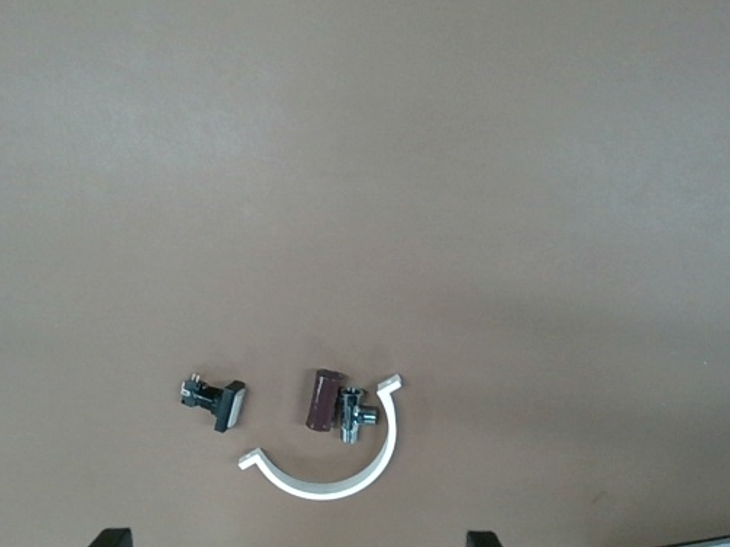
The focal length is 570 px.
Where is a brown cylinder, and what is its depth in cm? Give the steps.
Pixel: (326, 400)
Opposite edges: (320, 430), (332, 372)
Apparent size = sqrt((332 - 320)^2 + (430 - 372)^2) = 59 px
Real size ≈ 6.3 cm
Distance from the camera = focal length * real size / apparent size = 570 * 6.3 / 59 = 60.9 cm
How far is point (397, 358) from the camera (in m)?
0.600
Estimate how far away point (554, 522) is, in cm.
64.3
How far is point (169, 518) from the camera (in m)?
0.652
